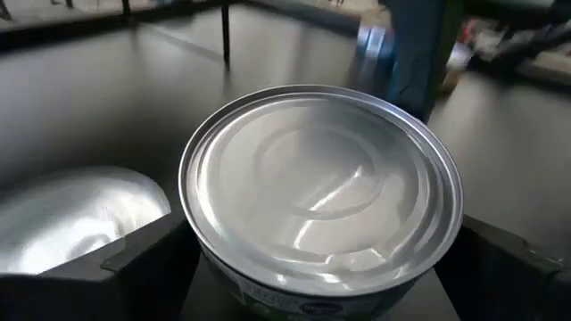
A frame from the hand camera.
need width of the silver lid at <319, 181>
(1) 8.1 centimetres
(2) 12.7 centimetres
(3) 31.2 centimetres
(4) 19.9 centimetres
1
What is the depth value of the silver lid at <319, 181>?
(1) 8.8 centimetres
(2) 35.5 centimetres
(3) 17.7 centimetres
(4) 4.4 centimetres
1
